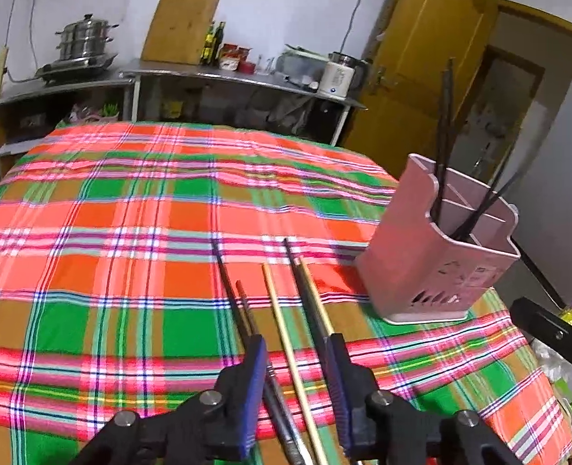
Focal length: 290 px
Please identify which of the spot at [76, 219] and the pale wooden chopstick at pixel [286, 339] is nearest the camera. The pale wooden chopstick at pixel [286, 339], I think.
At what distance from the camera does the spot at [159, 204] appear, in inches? Depth: 11.6 in.
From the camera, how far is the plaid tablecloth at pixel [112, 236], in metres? Roughly 0.243 m from the viewpoint.
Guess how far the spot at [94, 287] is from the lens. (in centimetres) I'd say 19.6 cm.
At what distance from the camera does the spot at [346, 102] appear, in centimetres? Somewhere near 128.5 cm.
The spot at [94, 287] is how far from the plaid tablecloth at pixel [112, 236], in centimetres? roughly 6.3 cm
